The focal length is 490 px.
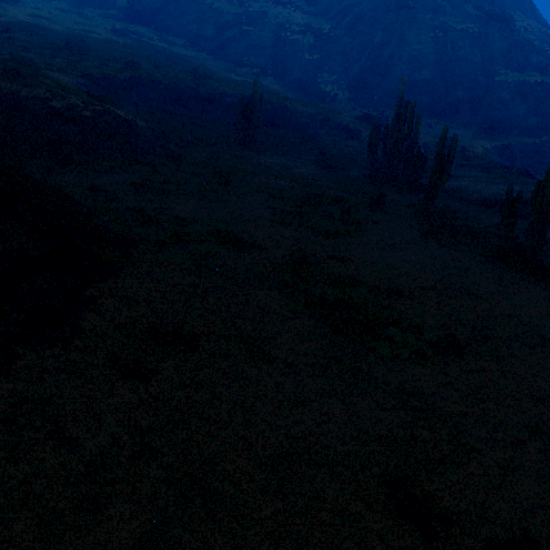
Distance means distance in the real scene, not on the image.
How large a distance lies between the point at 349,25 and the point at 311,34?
562cm

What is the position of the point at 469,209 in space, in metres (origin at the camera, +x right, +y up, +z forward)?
(8.75, 2.94, 21.14)

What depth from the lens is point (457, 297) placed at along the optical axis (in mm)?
10867

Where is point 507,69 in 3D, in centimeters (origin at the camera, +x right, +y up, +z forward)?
(2840, 2507, 5572)

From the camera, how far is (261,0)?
70.5 meters

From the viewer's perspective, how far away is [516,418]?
664 cm

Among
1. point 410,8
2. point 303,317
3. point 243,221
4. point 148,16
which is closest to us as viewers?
point 303,317

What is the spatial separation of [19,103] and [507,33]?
6301 centimetres

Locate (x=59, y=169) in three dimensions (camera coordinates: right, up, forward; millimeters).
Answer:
(-7549, 3777, 18098)

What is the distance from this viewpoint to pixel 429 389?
7.11 metres

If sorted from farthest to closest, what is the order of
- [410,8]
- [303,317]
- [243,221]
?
[410,8]
[243,221]
[303,317]

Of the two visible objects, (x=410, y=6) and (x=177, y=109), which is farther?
(x=410, y=6)

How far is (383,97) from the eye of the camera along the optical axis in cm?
5350

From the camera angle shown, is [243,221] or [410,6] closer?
[243,221]

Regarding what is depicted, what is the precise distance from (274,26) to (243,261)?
6092cm

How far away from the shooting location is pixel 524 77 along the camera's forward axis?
52676 millimetres

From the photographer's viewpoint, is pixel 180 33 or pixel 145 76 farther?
pixel 180 33

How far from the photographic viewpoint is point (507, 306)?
10649 mm

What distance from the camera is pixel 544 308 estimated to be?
10835 millimetres

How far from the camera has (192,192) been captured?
1749 cm

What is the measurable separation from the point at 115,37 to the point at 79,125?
37.8 meters

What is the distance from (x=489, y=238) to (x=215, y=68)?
43.3m

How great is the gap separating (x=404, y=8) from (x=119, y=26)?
36.2 meters
